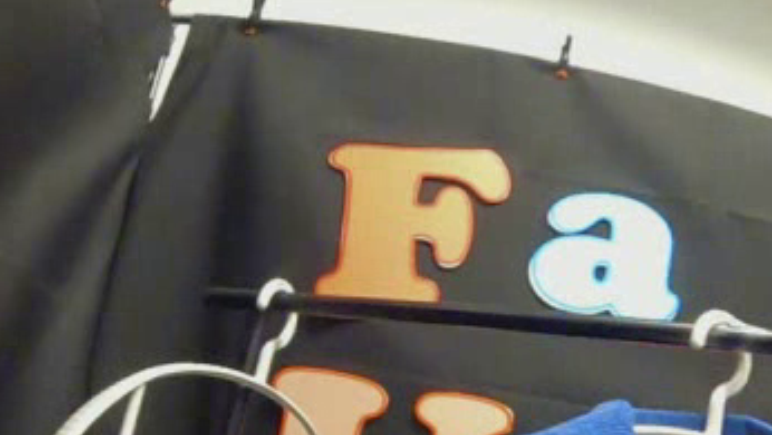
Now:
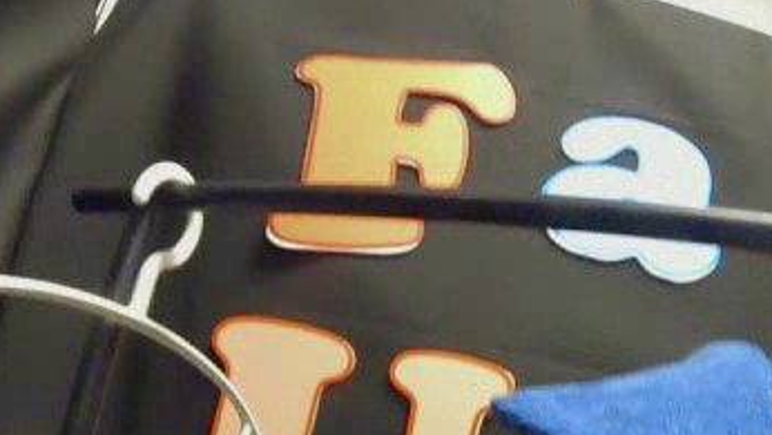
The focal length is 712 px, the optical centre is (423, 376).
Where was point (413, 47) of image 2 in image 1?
[425, 135]
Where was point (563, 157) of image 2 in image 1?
[549, 229]
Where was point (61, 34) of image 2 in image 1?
[126, 120]
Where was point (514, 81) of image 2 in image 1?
[509, 164]
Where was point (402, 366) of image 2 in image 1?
[425, 405]
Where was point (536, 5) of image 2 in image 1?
[527, 90]
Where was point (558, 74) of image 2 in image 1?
[545, 155]
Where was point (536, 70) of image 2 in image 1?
[527, 152]
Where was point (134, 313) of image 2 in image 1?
[262, 382]
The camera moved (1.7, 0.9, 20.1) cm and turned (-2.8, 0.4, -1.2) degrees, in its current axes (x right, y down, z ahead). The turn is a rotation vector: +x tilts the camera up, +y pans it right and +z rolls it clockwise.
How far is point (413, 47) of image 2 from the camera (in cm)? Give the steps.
Match in image 1: (425, 135)
Lens distortion: too large to triangulate
Estimated depth ≈ 86.3 cm
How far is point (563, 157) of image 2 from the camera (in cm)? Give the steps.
Match in image 1: (549, 229)
Lens distortion: too large to triangulate
Estimated depth ≈ 80.8 cm
